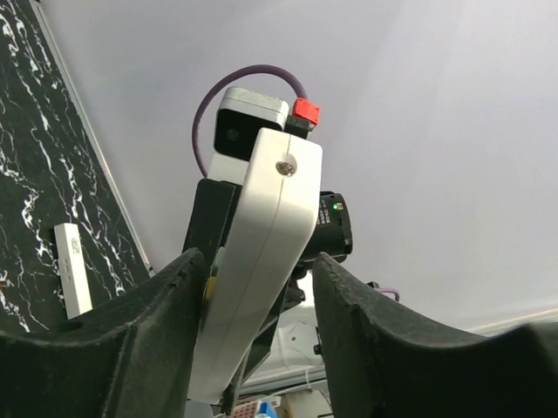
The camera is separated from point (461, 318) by 34 inches.
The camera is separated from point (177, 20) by 30 inches.
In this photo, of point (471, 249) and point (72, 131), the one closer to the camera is point (72, 131).
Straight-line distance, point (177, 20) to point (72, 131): 12 inches.
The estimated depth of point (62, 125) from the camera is 26 inches.
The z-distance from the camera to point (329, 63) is 29 inches.
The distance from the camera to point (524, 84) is 28 inches.
